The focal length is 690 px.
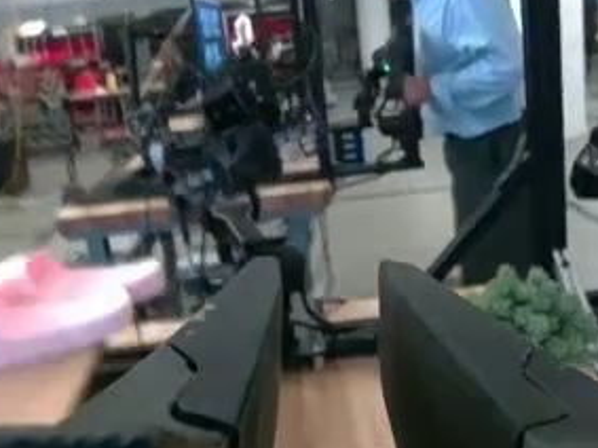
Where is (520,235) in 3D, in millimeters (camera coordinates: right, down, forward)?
(309, 14, 967)

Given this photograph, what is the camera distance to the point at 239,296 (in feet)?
0.299

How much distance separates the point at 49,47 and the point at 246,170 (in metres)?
4.862

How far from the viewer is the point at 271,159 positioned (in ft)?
2.503

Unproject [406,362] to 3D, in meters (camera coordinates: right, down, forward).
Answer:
(0.014, 0.018, 0.093)

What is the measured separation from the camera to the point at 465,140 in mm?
1881

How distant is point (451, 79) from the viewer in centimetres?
184.4

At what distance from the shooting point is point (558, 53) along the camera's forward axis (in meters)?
0.820

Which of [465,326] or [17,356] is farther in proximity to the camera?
[17,356]

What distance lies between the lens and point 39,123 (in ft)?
17.065

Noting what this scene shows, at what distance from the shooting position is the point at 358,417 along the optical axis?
2.520ft

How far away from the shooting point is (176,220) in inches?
74.76

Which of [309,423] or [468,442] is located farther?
[309,423]

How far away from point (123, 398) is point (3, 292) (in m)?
0.678

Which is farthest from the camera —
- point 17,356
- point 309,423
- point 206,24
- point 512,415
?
point 206,24

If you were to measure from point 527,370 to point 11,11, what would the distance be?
18.414ft

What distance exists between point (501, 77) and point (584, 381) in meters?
1.813

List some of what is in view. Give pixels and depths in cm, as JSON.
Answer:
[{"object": "light blue shirt", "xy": [455, 22], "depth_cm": 181.5}]
